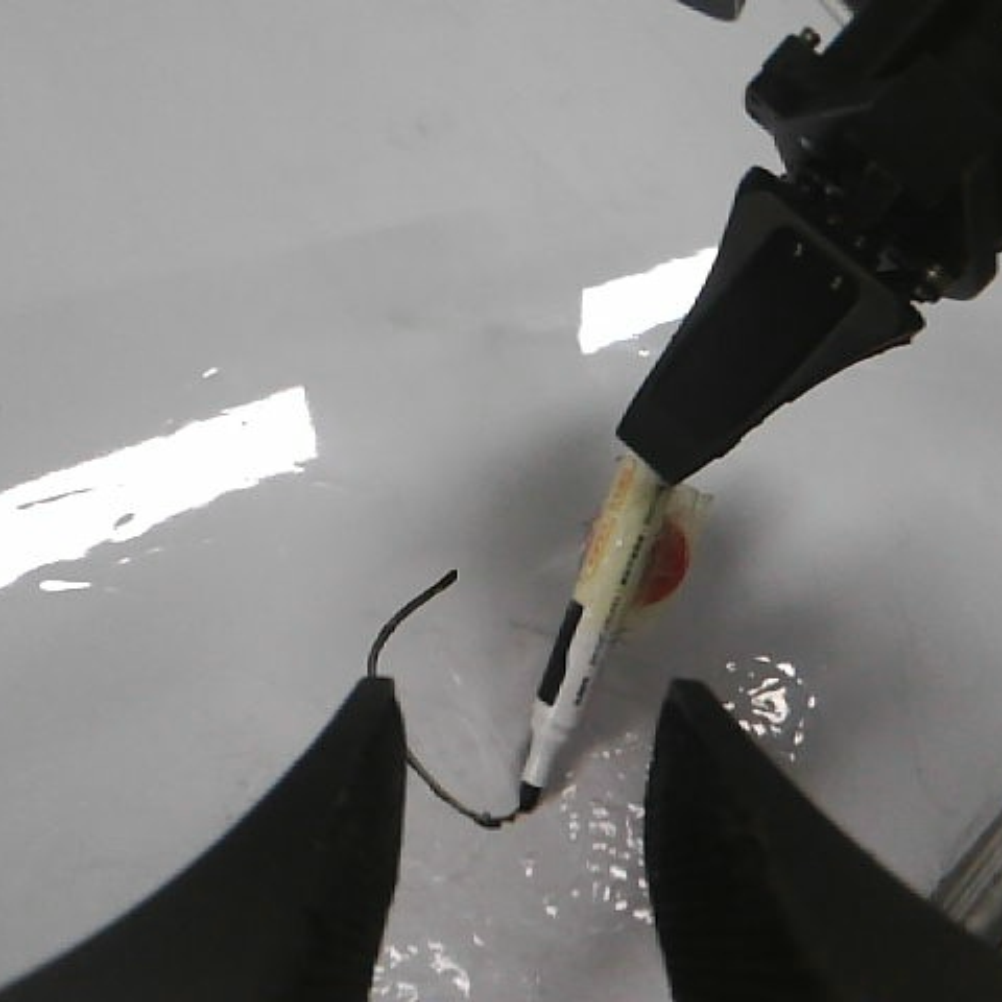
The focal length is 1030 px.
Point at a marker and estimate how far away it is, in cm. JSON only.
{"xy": [631, 520], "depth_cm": 26.4}
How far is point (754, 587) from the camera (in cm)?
35.4
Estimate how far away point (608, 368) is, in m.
0.382
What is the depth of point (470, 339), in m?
0.357
